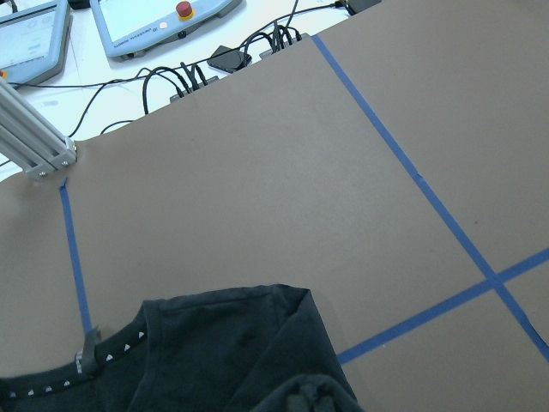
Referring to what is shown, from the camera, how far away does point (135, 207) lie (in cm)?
49.4

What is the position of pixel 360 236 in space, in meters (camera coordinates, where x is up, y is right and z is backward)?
(-0.034, 0.090, -0.420)

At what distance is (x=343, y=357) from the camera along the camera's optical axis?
0.371 m

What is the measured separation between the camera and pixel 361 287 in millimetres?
396

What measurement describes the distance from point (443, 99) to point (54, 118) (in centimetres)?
68.4

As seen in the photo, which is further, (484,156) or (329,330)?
(484,156)

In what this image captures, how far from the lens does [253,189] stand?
47.3 centimetres

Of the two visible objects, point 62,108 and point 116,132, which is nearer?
point 116,132

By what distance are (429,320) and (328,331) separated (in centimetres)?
9.4

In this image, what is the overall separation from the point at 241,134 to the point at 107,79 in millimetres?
418

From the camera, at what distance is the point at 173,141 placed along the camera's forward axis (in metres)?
0.531

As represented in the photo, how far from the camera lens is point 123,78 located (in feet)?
2.524

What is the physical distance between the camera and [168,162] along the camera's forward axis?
1.693ft

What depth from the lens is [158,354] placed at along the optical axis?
1.313 ft

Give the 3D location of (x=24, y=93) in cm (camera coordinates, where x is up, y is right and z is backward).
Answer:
(22.8, -51.3, -80.8)

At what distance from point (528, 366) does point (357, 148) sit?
0.891 ft

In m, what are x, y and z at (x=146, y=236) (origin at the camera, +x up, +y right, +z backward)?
(-0.038, -0.154, -0.472)

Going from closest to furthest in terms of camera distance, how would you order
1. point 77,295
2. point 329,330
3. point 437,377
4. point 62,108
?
point 437,377 < point 329,330 < point 77,295 < point 62,108

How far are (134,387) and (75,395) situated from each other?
6.4 cm

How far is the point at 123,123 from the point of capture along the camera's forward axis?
0.718 metres

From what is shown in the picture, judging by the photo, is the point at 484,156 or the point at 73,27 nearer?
the point at 484,156

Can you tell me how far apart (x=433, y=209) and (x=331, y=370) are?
0.195m

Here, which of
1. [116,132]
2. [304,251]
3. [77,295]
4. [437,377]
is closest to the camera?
[437,377]
